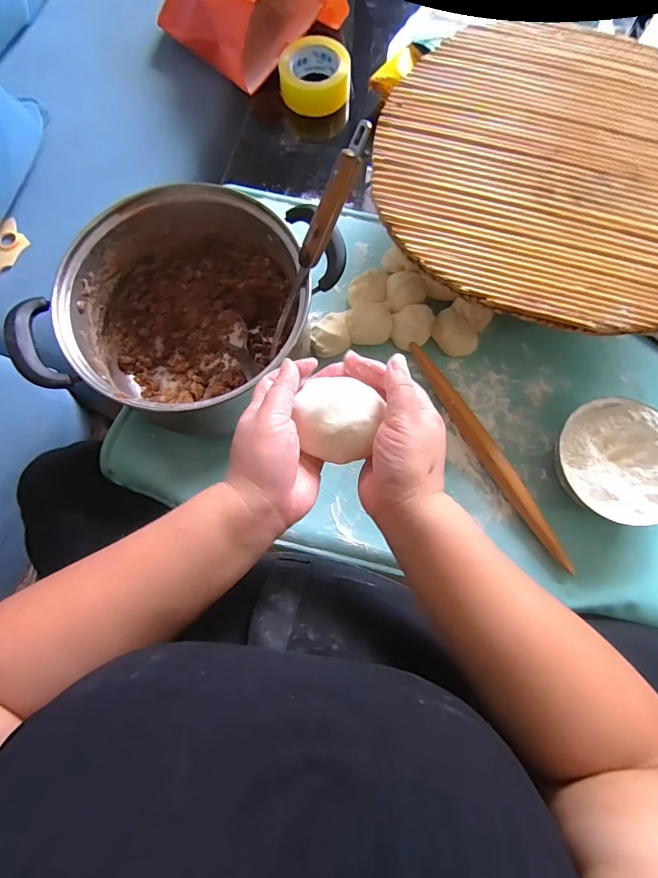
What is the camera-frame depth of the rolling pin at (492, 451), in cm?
51.0
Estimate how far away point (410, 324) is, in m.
0.520
